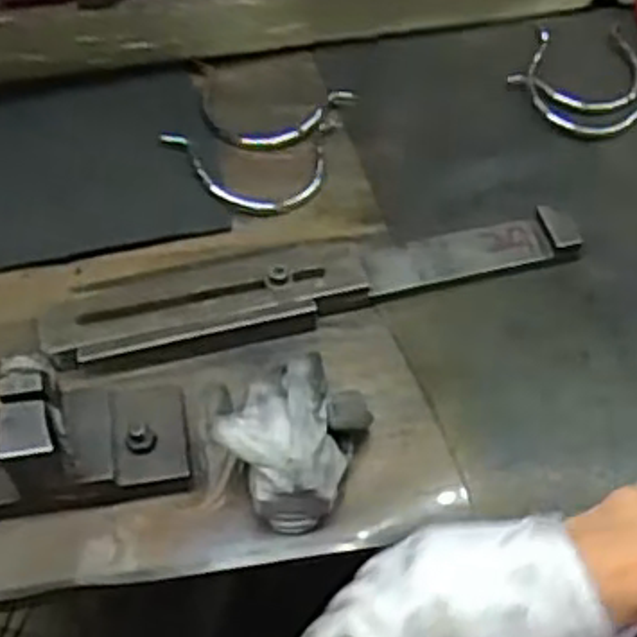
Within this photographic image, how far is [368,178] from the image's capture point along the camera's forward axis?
743 millimetres

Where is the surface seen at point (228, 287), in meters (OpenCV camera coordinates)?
(-0.056, -0.019, 0.655)

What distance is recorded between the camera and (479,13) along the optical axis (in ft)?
2.746

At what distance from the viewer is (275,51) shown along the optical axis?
2.724 ft

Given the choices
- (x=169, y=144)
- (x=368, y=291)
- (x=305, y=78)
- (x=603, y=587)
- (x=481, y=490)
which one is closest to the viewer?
(x=603, y=587)

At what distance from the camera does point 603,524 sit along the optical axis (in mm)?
401

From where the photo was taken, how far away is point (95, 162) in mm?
713

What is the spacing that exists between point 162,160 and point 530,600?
451 millimetres

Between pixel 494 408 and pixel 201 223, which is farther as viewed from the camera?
pixel 201 223

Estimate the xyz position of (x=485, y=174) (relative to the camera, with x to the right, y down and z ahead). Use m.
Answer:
(0.125, -0.107, 0.744)

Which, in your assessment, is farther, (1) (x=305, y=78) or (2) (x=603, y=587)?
(1) (x=305, y=78)

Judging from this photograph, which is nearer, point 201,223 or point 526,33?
point 201,223

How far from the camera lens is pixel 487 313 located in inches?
25.99

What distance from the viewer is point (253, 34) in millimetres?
810

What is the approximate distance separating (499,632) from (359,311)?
31.1 centimetres

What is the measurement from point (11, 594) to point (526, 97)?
1.718ft

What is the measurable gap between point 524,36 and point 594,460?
39.8cm

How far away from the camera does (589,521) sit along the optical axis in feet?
1.333

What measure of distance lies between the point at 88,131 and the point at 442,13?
304 millimetres

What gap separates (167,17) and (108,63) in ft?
0.234

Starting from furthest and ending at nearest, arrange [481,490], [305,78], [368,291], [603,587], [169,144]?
[305,78] → [169,144] → [368,291] → [481,490] → [603,587]

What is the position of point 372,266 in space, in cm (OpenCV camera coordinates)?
(3.7, -3.5, 67.4)

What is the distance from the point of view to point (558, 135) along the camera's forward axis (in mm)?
775
